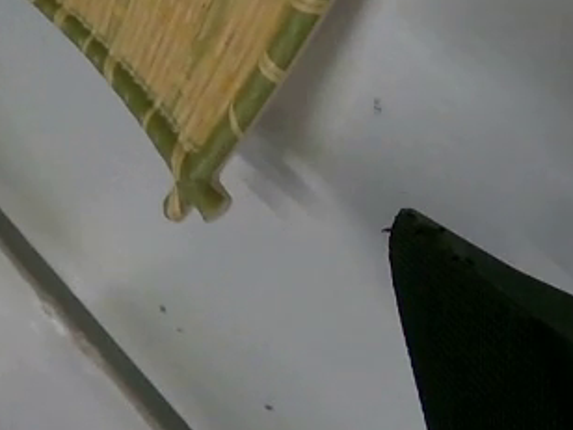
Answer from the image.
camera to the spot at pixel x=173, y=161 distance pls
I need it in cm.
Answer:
Depth: 20.7 cm.
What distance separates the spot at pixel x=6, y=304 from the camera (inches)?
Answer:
Somewhere near 14.8 in.
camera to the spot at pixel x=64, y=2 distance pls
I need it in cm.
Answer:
It's 23.1 cm away.
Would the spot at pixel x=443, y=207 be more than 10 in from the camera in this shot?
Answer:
No.
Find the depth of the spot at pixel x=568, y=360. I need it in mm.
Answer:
Close to 81 mm.
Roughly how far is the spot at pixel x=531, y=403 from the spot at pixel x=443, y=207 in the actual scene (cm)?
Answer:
About 10.4 cm, straight-line.
